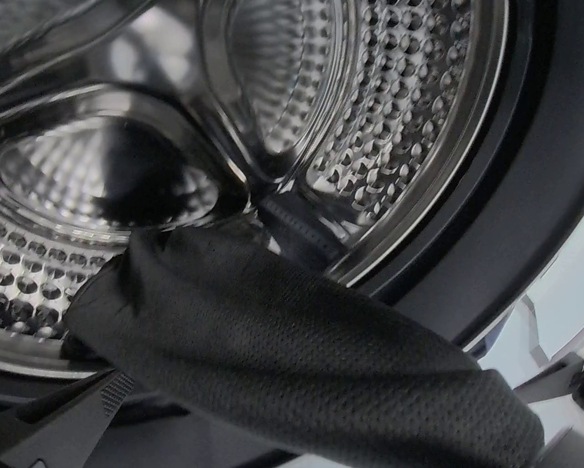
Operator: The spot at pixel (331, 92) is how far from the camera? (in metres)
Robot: roughly 0.325 m
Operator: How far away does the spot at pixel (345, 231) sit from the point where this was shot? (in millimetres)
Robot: roughly 301 mm
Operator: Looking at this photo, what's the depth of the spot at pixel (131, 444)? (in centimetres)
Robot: roughly 7.2 cm
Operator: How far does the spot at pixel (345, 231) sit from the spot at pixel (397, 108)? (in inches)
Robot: roughly 6.5 in
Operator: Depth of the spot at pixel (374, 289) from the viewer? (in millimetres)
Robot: roughly 160 mm
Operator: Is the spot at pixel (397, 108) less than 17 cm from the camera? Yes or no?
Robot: no
